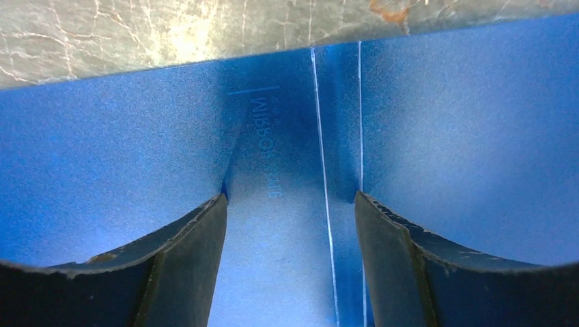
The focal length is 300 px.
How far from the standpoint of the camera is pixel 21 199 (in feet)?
0.486

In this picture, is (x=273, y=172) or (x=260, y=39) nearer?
(x=260, y=39)

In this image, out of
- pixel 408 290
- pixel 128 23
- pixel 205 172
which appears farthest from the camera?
pixel 205 172

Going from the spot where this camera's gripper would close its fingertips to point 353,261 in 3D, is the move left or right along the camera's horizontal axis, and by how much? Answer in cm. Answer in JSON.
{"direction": "right", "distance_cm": 3.7}

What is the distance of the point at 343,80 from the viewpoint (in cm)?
12.7

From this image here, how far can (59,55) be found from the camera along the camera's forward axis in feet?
0.391

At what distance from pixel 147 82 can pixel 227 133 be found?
4.0cm

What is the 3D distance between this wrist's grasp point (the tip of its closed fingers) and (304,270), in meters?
0.053

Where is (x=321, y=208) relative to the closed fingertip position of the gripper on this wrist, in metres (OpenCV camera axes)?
(0.017, 0.005, 0.007)

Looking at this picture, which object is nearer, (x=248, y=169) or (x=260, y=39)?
(x=260, y=39)

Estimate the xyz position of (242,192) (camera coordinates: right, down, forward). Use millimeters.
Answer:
(-26, 14, 150)

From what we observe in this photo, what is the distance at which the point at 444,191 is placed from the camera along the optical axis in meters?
0.154

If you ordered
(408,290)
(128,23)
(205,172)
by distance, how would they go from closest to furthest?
(408,290) → (128,23) → (205,172)

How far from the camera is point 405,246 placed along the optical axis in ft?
0.272

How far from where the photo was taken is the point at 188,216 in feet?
0.365

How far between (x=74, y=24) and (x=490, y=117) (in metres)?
0.182

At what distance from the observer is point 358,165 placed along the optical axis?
0.146m

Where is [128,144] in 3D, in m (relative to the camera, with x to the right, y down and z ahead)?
(-0.077, -0.010, 0.137)

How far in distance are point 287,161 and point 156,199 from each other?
7.1 centimetres

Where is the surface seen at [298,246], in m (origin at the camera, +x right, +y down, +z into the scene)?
(0.002, 0.046, 0.167)

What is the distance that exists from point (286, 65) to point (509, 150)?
117mm

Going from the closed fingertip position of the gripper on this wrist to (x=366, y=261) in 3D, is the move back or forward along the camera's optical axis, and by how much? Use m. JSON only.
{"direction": "back", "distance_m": 0.024}

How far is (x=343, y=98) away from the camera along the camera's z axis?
0.429 feet

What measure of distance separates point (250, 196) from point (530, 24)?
0.470 feet

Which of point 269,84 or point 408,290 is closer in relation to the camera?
point 408,290

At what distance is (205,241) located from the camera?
11.1 centimetres

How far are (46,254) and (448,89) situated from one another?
226 mm
